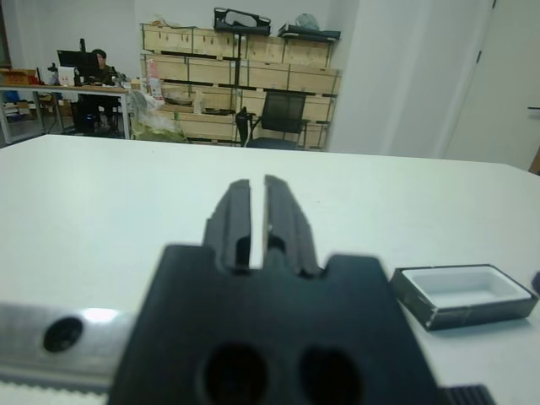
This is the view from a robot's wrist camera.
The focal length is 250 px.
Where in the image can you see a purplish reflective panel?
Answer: I'd need a view that shows the purplish reflective panel, and this one doesn't.
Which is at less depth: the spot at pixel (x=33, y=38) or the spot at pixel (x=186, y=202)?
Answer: The spot at pixel (x=186, y=202)
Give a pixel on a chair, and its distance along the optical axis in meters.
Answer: (x=283, y=117), 2.66 metres
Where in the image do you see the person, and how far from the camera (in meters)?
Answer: (x=98, y=63), 3.16 metres
